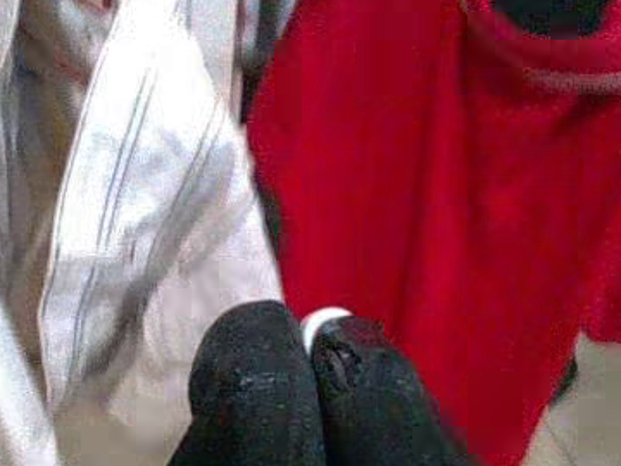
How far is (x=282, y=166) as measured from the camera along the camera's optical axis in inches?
25.19

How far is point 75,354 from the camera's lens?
456 millimetres

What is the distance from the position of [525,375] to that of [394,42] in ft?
0.966

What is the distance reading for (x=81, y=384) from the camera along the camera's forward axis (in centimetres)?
49.5

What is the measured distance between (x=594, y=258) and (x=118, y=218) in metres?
0.346

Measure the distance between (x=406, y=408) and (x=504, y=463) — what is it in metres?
0.629

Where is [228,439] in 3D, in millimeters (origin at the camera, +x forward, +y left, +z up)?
(65, 8, -20)

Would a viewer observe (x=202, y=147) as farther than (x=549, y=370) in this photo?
No

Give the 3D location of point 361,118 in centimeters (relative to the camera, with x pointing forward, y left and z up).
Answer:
(59.3, -4.1, 9.3)

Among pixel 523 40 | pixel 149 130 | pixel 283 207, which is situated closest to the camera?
pixel 149 130

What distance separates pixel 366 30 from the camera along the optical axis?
0.570m

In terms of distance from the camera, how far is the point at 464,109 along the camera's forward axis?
55.0 centimetres

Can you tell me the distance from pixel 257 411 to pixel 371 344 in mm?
20

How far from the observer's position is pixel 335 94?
1.958 ft

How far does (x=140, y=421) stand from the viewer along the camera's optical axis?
510 millimetres

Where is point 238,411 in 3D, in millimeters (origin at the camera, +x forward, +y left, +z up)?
(67, 7, -18)

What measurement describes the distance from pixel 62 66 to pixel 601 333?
0.447 m

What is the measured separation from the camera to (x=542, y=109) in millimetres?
522

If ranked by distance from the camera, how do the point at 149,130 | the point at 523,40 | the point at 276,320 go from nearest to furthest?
the point at 276,320
the point at 149,130
the point at 523,40

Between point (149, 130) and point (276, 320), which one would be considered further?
point (149, 130)

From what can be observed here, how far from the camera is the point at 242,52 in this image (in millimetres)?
972

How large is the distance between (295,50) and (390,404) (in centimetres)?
56.2
